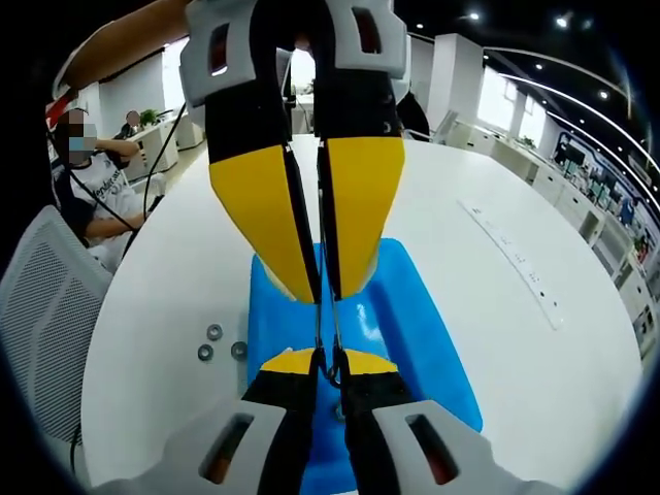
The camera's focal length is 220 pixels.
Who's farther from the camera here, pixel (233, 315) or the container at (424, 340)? pixel (233, 315)
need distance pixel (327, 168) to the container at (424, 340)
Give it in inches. 5.3
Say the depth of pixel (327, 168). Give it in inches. 2.1
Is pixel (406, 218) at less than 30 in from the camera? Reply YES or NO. YES
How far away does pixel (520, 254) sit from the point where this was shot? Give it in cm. 26.1
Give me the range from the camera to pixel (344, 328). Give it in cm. 17.4
